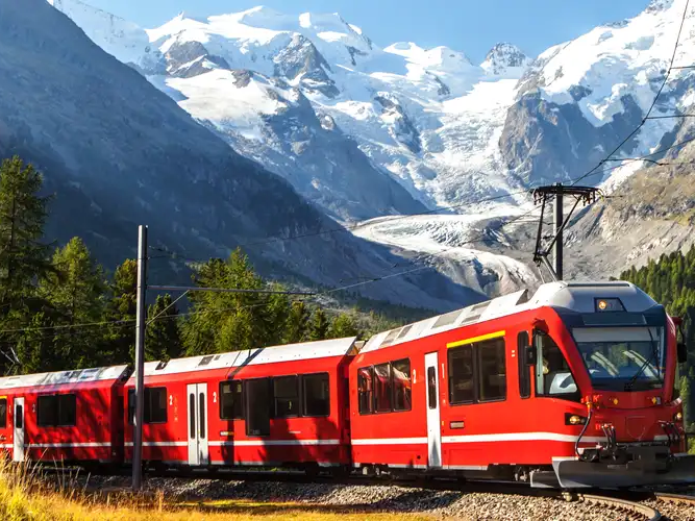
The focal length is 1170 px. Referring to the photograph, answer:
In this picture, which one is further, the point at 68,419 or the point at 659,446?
the point at 68,419

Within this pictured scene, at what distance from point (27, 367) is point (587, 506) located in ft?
166

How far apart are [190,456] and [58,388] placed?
30.0ft

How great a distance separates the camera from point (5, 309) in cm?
6165

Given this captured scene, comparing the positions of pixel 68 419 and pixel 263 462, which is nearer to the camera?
pixel 263 462

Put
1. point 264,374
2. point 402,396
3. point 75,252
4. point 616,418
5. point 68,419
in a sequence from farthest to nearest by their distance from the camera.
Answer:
1. point 75,252
2. point 68,419
3. point 264,374
4. point 402,396
5. point 616,418

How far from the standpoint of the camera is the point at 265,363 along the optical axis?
32302mm

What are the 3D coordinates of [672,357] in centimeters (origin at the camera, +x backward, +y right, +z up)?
(-2039, 574, -172)

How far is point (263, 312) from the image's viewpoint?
75.8 meters

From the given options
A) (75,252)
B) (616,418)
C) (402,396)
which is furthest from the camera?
(75,252)

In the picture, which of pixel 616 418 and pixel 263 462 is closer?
pixel 616 418

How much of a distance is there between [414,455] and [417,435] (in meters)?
0.54

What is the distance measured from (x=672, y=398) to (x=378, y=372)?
861cm

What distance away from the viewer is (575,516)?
1758 centimetres

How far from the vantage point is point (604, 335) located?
20.0 meters

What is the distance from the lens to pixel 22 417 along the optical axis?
4398 centimetres

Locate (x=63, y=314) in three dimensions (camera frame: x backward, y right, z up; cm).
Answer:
(-6951, -1652, -313)

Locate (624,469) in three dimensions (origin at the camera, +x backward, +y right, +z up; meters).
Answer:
(-19.18, 4.60, -3.47)

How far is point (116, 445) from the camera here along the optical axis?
130ft

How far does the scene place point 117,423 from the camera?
39.9 metres

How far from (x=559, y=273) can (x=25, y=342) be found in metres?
38.2

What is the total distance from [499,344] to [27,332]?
47.9 metres

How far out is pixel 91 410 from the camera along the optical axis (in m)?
41.1
